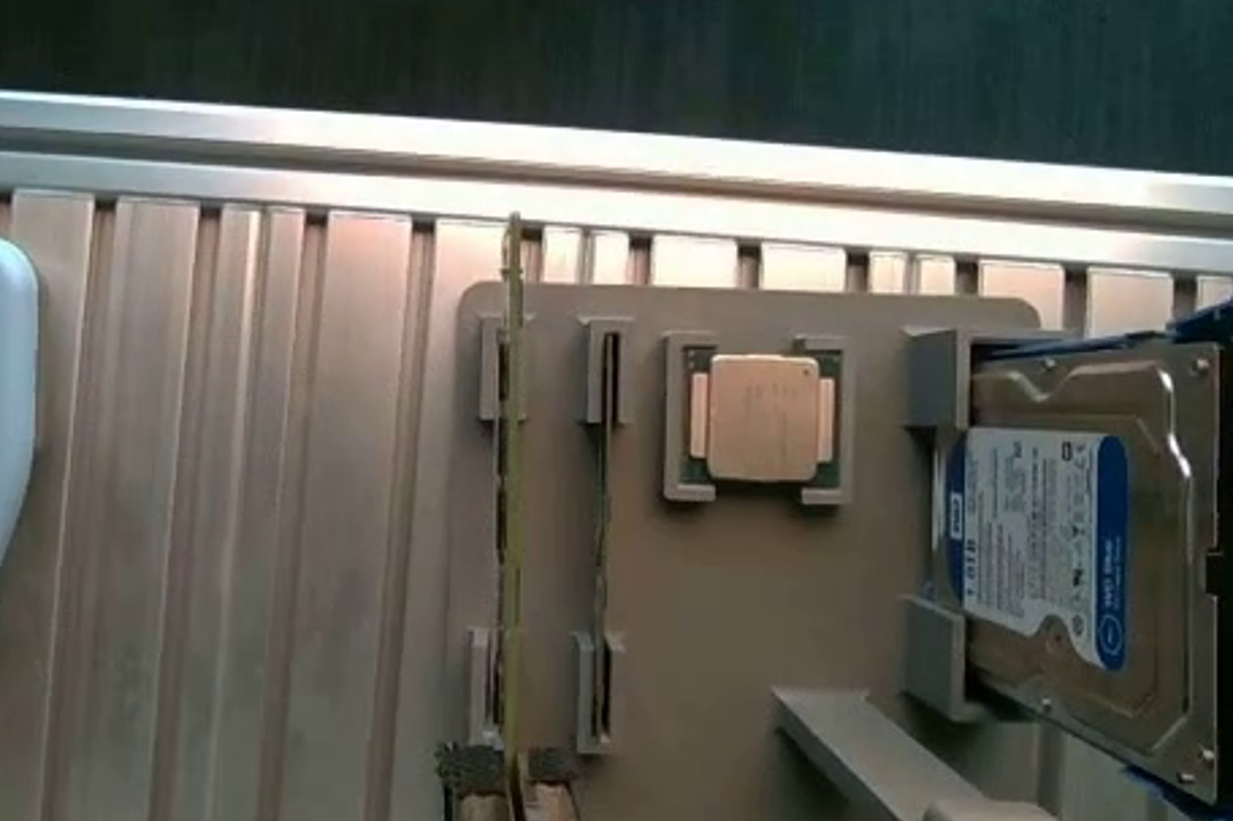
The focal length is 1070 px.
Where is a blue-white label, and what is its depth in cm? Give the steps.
Pixel: (1036, 524)
Edges: (1036, 432), (1036, 632)
Size in the image = 632 - 432 = 200 px
True size ≈ 5.7 cm
Depth = focal length * true size / size in the image = 1070 * 5.7 / 200 = 30.5 cm
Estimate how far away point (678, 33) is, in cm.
126.1
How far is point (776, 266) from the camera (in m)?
0.391
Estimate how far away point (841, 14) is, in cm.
126.3
